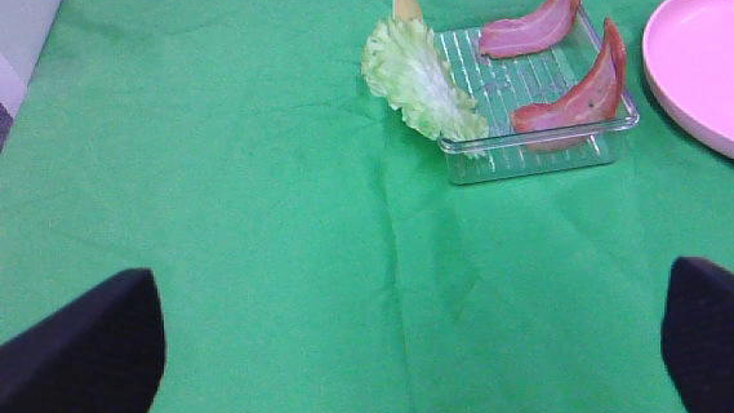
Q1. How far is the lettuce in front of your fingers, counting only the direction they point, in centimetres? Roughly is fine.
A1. 32 cm

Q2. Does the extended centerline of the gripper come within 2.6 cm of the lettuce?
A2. no

